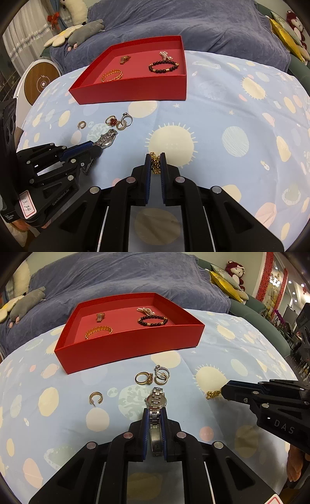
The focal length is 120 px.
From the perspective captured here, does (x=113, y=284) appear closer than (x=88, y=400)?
No

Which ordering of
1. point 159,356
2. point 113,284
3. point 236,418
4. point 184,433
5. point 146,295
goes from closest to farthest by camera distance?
1. point 184,433
2. point 236,418
3. point 159,356
4. point 146,295
5. point 113,284

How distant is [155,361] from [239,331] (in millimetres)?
377

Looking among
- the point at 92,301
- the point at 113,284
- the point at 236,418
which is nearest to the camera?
the point at 236,418

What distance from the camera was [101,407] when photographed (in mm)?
130

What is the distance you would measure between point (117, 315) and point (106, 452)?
32.3 cm

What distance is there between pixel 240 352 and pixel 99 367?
0.310 metres

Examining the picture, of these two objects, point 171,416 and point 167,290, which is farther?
point 167,290

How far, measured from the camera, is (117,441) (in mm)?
69

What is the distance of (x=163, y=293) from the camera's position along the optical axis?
2.262 ft

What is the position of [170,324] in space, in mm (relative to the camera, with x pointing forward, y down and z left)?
(269, -129, -36)

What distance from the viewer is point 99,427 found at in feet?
0.379

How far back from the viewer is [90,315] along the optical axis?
0.940 feet

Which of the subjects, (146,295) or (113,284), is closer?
(146,295)

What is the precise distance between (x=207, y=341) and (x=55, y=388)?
309 mm

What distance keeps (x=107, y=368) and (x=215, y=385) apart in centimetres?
16.6

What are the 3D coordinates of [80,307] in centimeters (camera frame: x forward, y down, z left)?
(25.3, -20.7, 21.5)

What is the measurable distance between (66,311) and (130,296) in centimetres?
56.3

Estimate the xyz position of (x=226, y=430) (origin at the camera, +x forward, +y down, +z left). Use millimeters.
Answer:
(124, 67, -92)

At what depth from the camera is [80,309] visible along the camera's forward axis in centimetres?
25.8

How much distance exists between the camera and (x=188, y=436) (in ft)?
0.245

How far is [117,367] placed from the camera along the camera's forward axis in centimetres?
17.2

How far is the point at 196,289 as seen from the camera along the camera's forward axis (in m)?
0.774
